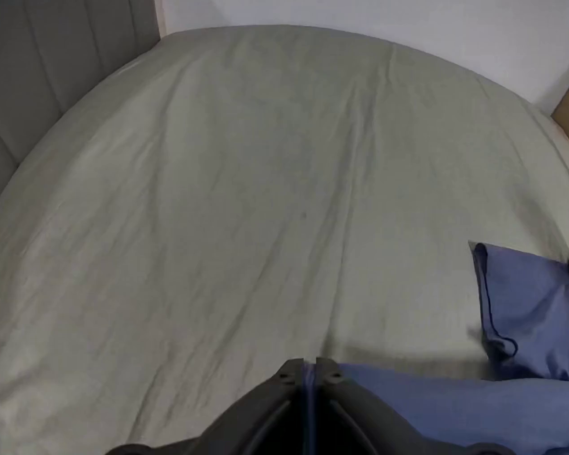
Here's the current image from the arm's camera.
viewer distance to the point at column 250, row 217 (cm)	21
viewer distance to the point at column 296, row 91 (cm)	34
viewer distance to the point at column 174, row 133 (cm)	28
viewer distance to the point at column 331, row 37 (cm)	56
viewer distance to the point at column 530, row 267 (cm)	17
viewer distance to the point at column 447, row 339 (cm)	15
